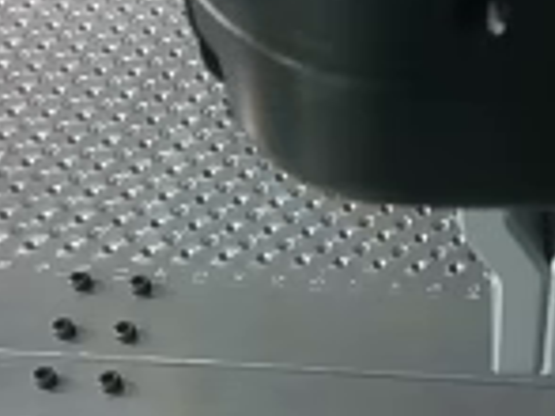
How far apart are the surface at (141, 240) and the surface at (134, 368) in real space, point to point? In centimetres, please. Roughly is fine.
=> 8
Of the surface at (281, 342) and the surface at (115, 92), which is a longer way from the camera?
=> surface at (115, 92)
Does the gap between the lens and the surface at (54, 364) exceed 80 cm? (yes/no)
=> No.
